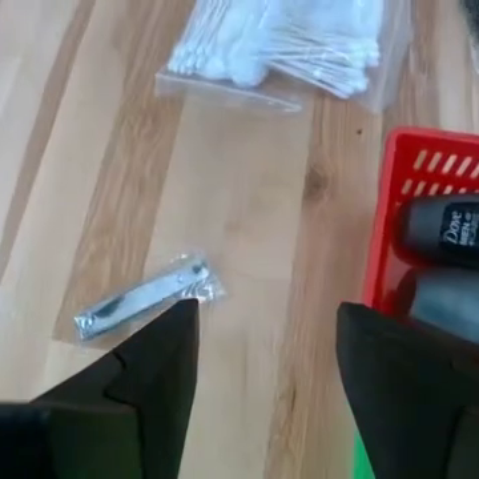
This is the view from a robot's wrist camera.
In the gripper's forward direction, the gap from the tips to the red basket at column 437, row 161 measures 12.2 centimeters.
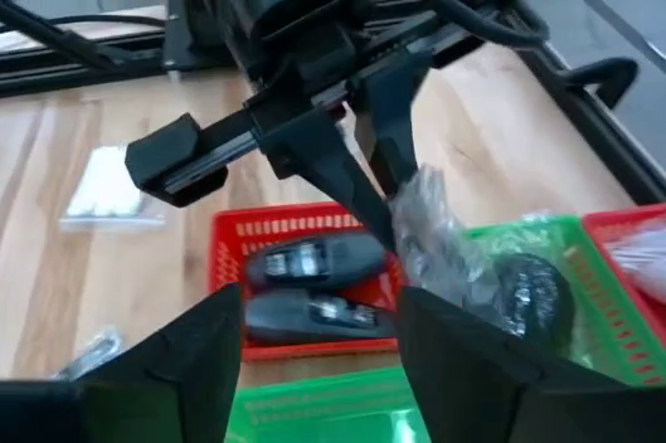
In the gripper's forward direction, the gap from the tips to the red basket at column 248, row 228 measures 20.7 centimeters.
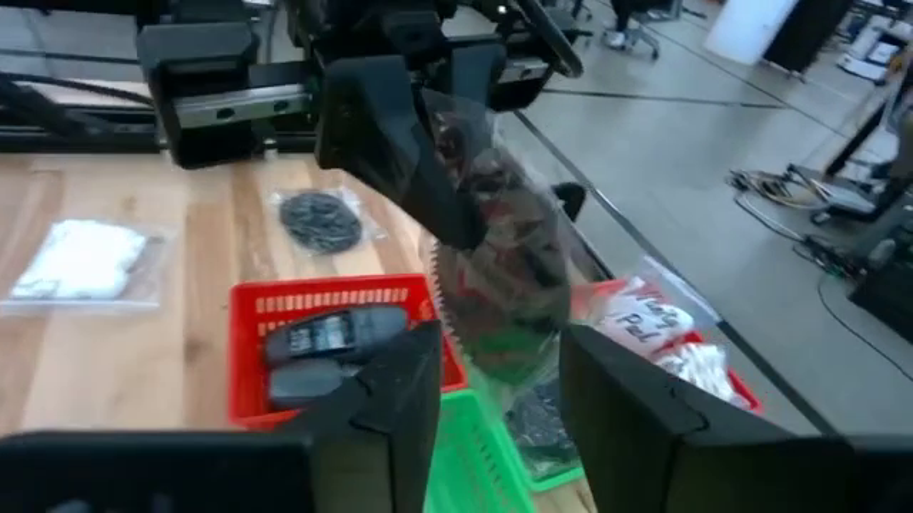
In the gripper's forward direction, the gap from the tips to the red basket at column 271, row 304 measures 22.2 centimeters.
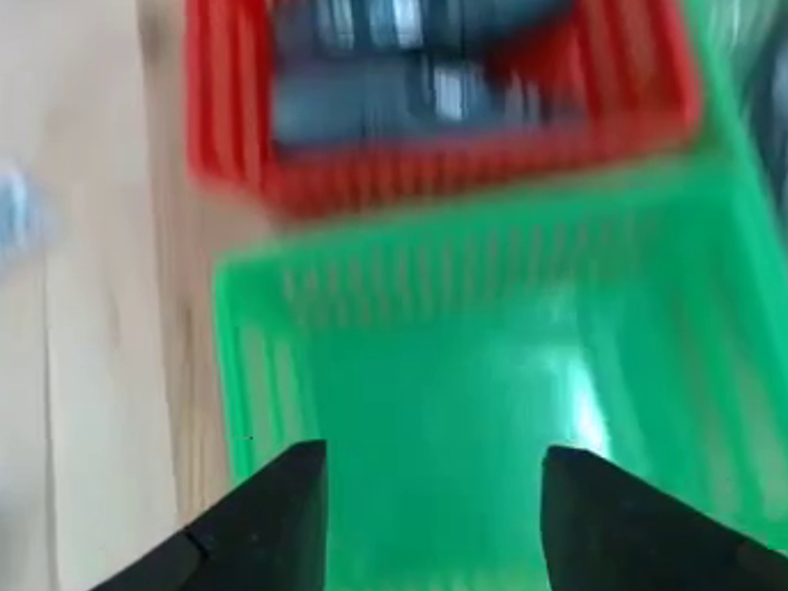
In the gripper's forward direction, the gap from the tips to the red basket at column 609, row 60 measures 18.4 centimeters.
